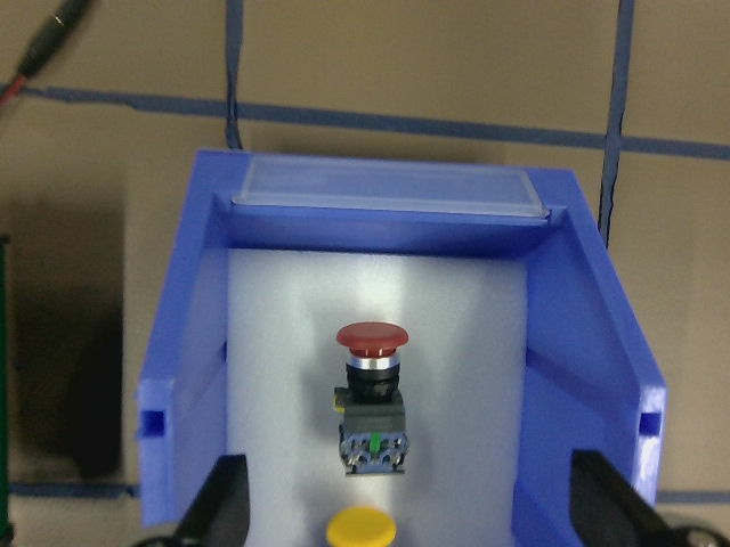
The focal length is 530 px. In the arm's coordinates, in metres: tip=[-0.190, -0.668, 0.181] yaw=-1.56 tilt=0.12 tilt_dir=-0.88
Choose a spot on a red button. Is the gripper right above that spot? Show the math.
Red button: at (371, 392)
Going straight down, the gripper lands at: (370, 378)
Offset right in the picture ≈ 0.001 m
Offset up in the picture ≈ -0.007 m
Picture right, in the arm's axes = (cos(yaw), sin(yaw)) = (cos(-1.56), sin(-1.56)) = (0.011, -1.000)
Picture up, in the arm's axes = (-sin(yaw), cos(yaw)) = (1.000, 0.011)
Move = offset right × picture right + offset up × picture up = 0.001 × (0.011, -1.000) + (-0.007) × (1.000, 0.011) = (-0.007, -0.001) m
Goal = tip + move = (-0.190, -0.668) + (-0.007, -0.001) = (-0.197, -0.669) m
Length of the move = √((-0.007)² + (-0.001)²) = 0.007 m
Lined up (within 0.02 m)? 0.007 < 0.02, so yes
